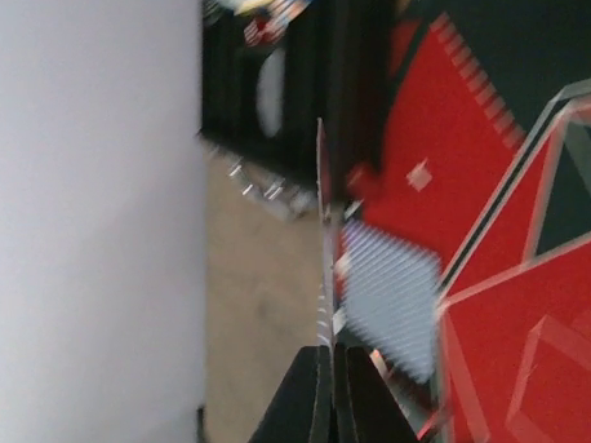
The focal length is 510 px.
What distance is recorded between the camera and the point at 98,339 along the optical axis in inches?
28.01

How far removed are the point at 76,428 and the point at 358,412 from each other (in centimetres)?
78.2

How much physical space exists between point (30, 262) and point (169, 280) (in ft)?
0.579

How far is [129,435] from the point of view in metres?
0.771

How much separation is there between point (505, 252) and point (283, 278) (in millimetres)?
252

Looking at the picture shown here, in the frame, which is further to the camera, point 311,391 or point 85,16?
point 85,16

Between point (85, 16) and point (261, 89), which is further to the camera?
point (85, 16)

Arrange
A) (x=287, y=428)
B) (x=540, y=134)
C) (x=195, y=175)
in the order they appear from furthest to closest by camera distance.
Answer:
1. (x=195, y=175)
2. (x=540, y=134)
3. (x=287, y=428)

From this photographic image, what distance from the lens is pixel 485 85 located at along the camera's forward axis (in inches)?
7.84

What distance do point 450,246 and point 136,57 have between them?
53.1 cm

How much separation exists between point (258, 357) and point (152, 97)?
0.359 m

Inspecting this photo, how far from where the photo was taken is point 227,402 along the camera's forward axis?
2.047 ft

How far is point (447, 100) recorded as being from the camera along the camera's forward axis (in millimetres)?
222

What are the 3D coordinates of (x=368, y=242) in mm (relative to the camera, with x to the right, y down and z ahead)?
(43, 12, 292)

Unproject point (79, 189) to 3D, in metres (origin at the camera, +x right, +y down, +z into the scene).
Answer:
(-0.272, -0.041, 0.647)

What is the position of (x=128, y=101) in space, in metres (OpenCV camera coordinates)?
(-0.211, -0.153, 0.641)

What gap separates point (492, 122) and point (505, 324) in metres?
0.082

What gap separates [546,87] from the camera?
0.173 meters

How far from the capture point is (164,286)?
72.8 centimetres

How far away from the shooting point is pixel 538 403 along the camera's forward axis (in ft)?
0.620

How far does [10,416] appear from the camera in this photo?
0.693m

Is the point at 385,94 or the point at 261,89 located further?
the point at 261,89

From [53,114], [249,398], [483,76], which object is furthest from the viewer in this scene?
[53,114]
